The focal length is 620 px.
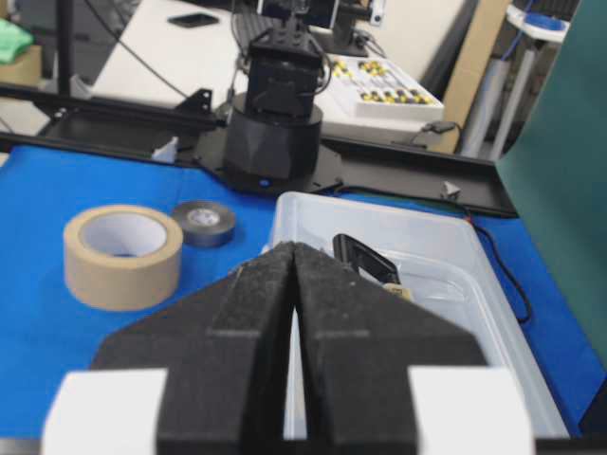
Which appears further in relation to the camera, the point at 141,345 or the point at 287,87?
the point at 287,87

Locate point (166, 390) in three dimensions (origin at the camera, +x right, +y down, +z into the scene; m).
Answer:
(-0.017, 0.020, 0.079)

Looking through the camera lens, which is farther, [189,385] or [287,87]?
[287,87]

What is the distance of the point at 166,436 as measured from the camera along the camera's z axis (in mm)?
78

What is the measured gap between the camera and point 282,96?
2.319 feet

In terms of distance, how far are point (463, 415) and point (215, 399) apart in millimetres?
31

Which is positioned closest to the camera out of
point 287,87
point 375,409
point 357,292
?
point 375,409

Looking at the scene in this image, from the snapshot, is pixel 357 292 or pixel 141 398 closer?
pixel 141 398

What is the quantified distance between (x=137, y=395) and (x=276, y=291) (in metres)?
0.040

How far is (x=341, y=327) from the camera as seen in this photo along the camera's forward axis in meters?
0.093

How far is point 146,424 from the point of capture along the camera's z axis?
0.256 feet

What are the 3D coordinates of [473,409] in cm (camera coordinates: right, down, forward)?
(2.2, 2.2, 7.8)

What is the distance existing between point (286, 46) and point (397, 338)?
0.615 metres

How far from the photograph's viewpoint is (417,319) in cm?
9.6

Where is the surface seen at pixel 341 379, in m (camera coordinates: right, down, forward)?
(0.005, 0.019, 0.080)

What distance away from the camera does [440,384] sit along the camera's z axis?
0.078m

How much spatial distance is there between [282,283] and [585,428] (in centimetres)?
48.1

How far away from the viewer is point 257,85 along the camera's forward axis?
0.702 metres

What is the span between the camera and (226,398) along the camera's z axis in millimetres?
78

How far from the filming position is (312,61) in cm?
67.8

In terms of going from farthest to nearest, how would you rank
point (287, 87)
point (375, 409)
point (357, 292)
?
point (287, 87) > point (357, 292) > point (375, 409)
